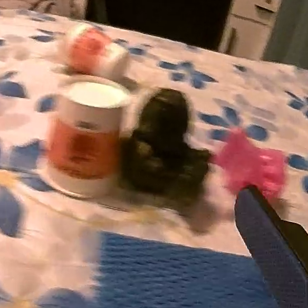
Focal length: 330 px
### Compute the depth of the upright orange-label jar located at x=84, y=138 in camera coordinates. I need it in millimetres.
about 231 millimeters

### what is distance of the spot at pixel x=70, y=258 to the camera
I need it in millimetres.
about 211 millimeters

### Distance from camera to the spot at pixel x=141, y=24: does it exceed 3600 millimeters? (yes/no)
no

